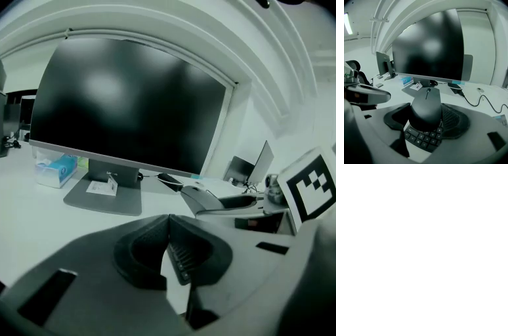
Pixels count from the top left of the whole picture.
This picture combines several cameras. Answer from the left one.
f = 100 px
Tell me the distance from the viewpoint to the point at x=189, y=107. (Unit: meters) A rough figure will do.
0.23 m
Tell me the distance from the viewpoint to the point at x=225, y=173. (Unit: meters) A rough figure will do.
0.80 m
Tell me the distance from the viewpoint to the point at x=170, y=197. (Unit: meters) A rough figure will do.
0.37 m
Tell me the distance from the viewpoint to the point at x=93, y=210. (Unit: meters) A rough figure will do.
0.20 m
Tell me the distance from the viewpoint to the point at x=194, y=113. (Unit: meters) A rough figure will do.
0.24 m
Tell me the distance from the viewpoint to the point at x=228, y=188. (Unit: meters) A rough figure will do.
0.68 m
